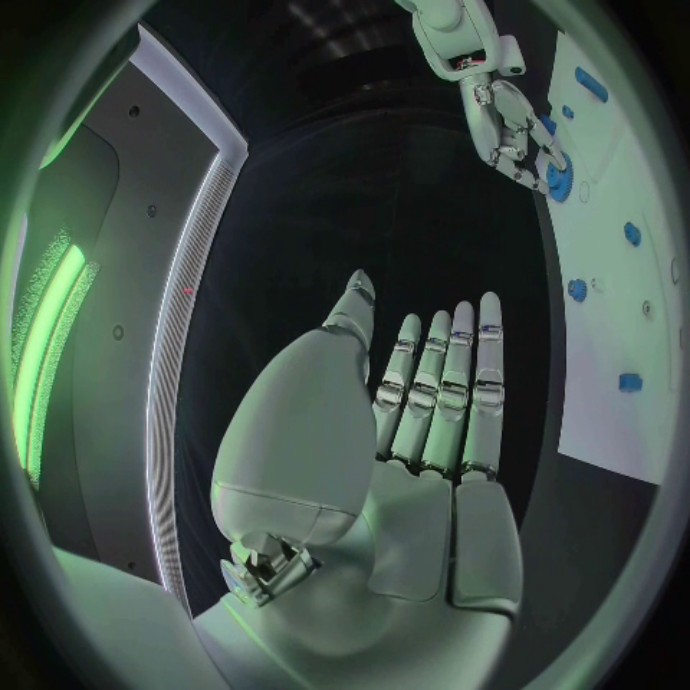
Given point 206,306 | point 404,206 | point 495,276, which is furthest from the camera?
point 206,306

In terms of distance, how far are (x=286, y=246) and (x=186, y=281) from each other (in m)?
0.801

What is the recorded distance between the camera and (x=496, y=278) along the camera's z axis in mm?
399

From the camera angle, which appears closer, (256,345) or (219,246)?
(256,345)

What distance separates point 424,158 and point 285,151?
931 mm

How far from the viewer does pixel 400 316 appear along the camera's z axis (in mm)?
494

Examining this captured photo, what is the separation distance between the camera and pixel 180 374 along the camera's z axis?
0.900m

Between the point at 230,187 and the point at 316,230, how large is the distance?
1191mm

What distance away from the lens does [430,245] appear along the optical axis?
19.29 inches

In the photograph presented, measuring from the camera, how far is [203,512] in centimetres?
63.0

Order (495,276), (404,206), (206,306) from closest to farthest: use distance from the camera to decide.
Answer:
(495,276) → (404,206) → (206,306)

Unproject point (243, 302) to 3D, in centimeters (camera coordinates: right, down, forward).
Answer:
(-45.4, -14.8, 77.1)

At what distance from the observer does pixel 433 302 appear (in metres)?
0.457

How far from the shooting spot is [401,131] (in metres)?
0.629

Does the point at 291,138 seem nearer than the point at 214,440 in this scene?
No

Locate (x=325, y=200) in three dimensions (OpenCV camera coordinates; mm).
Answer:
(-92, -461, 698)

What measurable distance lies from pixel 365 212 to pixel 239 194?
110.9 cm

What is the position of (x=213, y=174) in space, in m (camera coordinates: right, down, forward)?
(-1.052, -1.065, 1.085)

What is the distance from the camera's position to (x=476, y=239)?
438 millimetres

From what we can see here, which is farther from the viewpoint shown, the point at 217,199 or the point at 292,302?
the point at 217,199

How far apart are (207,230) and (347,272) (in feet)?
3.891

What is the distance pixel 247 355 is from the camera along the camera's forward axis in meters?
0.688

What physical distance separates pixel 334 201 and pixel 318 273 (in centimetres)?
26.0
